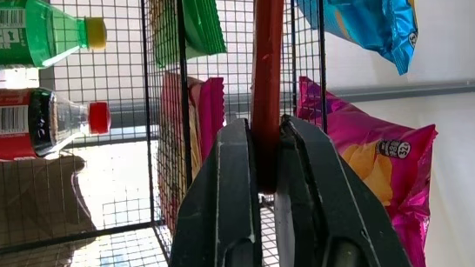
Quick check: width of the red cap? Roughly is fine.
2 cm
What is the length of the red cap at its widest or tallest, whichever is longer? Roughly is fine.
3 cm
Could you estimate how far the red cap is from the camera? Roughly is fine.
30 cm
